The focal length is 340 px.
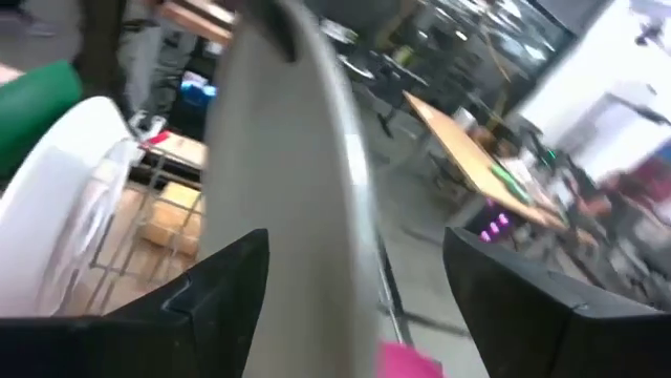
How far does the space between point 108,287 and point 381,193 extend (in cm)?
273.8

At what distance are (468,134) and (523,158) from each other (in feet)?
1.90

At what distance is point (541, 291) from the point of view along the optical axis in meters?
0.07

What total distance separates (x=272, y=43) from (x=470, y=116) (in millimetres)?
4052

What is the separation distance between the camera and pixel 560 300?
0.207ft

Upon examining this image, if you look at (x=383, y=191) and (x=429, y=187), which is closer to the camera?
(x=383, y=191)

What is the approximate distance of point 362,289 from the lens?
102 millimetres

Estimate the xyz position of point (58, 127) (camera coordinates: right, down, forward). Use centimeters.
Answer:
(-19.3, -4.0, 23.7)

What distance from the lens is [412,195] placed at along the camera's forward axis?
11.084 ft

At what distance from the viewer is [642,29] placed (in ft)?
14.49

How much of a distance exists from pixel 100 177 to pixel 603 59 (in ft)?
19.93

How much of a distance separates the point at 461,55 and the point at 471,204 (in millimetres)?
2450

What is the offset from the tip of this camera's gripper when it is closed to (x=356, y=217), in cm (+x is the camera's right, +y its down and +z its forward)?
(-0.3, -0.8, 0.0)

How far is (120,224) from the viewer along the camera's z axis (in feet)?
1.63

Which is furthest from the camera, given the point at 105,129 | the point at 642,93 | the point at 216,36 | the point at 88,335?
the point at 642,93

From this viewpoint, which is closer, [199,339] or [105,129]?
[199,339]

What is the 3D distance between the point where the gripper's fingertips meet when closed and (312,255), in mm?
30

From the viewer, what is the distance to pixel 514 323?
72mm

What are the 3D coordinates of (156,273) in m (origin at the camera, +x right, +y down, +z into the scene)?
(-0.244, 0.121, 0.468)

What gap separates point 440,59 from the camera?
4.25 metres

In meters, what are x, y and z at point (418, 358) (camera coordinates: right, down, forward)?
(0.096, 0.195, 0.384)

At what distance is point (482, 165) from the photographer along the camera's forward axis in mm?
2796

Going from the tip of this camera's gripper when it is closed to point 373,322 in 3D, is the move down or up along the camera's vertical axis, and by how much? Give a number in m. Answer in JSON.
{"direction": "down", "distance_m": 0.022}

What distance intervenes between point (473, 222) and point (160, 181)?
9.587 feet

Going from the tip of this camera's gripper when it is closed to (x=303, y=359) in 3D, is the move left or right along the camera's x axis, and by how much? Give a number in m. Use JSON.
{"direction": "left", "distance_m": 0.022}

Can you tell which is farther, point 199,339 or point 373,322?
point 373,322

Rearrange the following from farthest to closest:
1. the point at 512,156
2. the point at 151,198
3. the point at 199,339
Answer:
1. the point at 512,156
2. the point at 151,198
3. the point at 199,339
